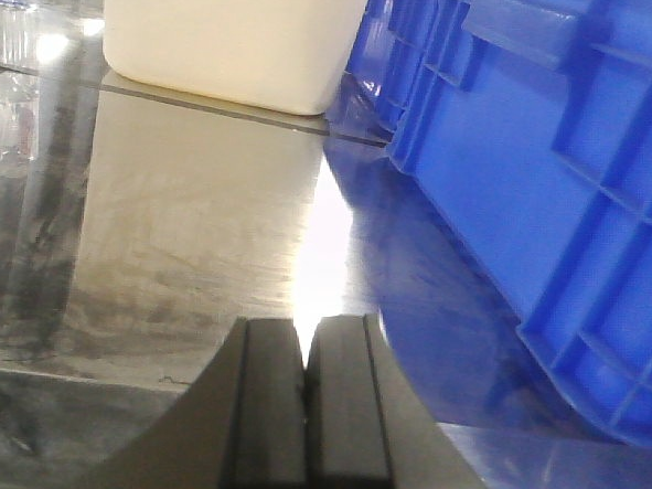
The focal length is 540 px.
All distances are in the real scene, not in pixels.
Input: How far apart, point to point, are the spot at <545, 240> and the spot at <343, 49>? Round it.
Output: 30cm
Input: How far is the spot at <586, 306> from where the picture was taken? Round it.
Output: 24cm
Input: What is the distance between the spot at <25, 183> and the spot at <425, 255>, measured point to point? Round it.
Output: 23cm
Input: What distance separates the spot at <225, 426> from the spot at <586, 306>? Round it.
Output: 21cm
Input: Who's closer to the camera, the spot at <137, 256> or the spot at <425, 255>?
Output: the spot at <137, 256>
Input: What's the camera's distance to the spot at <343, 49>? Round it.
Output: 50cm
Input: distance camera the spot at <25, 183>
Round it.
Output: 29cm
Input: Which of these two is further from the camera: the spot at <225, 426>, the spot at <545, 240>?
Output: the spot at <545, 240>
